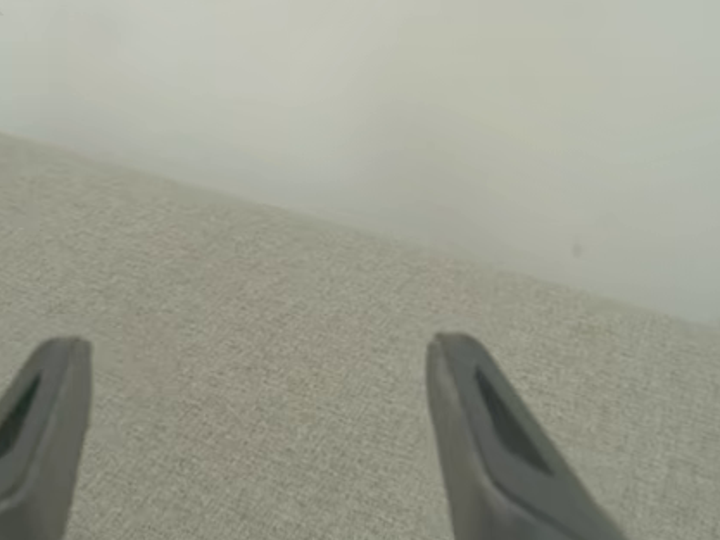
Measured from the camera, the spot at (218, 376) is 11 inches away.
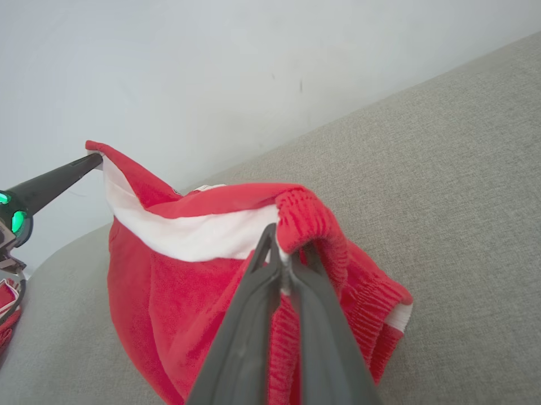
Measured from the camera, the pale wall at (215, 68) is 17 inches away.
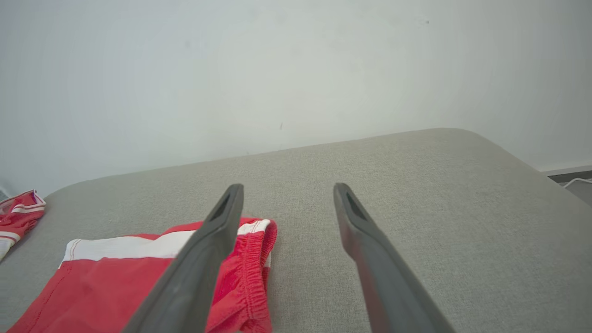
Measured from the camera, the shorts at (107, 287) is 9 inches away.
